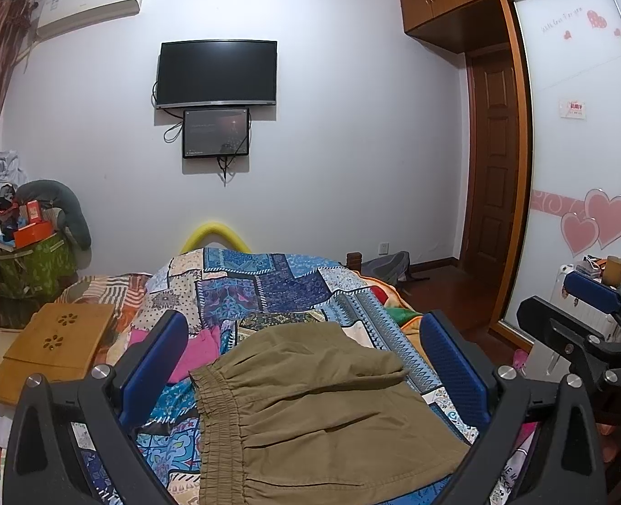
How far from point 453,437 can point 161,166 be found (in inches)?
70.64

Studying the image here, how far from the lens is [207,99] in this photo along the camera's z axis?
1372 millimetres

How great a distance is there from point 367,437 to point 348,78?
78.36 inches

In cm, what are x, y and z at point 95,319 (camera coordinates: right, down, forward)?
(-69.0, 23.0, 68.8)

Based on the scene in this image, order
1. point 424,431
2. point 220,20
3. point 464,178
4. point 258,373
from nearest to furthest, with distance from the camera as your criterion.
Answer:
point 424,431
point 258,373
point 220,20
point 464,178

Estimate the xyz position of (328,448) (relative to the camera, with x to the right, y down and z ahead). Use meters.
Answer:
(0.024, 0.251, 0.292)

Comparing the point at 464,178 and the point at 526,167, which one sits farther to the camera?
the point at 464,178

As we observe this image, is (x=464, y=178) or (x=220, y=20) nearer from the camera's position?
(x=220, y=20)

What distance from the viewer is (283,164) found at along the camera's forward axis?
1718 mm

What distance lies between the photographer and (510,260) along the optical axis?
124.1 cm

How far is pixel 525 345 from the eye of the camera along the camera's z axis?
44.84 inches

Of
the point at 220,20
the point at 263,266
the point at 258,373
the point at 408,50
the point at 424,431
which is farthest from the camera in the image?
the point at 408,50

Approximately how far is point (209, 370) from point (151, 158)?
145.1cm

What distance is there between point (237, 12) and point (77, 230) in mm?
1735

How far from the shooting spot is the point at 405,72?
1.77 m

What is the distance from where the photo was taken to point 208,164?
61.49 inches

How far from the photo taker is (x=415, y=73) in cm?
180.5

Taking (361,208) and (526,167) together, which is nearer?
(526,167)

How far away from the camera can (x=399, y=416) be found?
0.38m

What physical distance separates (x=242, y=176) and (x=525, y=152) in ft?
5.36

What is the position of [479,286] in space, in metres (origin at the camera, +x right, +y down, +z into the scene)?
(1.419, 0.306, 2.032)

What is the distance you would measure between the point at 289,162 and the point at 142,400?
5.819 feet

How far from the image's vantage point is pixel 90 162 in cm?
127.6
